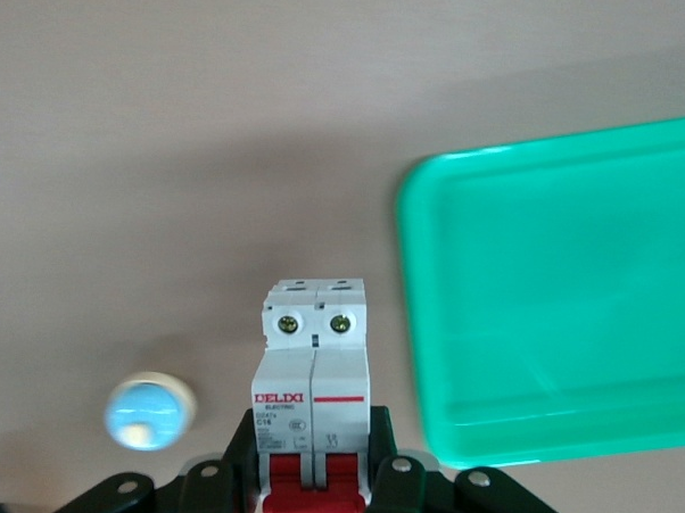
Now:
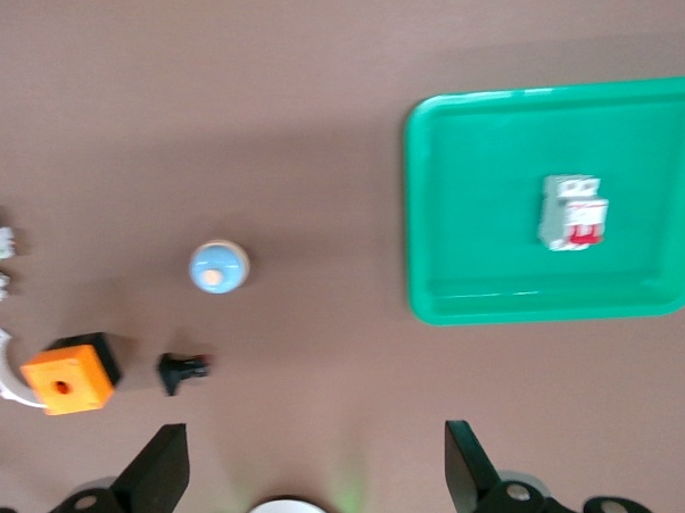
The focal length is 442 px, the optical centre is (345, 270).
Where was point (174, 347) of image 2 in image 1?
hidden
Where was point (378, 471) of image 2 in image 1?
out of view
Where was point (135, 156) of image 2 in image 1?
[13, 270]
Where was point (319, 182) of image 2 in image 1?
hidden
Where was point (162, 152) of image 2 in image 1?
[50, 262]
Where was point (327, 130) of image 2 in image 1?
[285, 213]
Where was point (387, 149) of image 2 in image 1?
[375, 233]
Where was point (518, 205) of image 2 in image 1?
[567, 293]
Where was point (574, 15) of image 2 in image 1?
[635, 22]
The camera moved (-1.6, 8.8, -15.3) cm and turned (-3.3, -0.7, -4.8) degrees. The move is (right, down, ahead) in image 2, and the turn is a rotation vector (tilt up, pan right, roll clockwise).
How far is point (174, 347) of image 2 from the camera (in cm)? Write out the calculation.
Match in image 1: hidden, so can't triangulate
Estimated depth ≈ 59.7 cm
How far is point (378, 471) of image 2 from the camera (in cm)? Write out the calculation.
Match in image 1: out of view, so can't triangulate
Estimated depth ≈ 67.3 cm
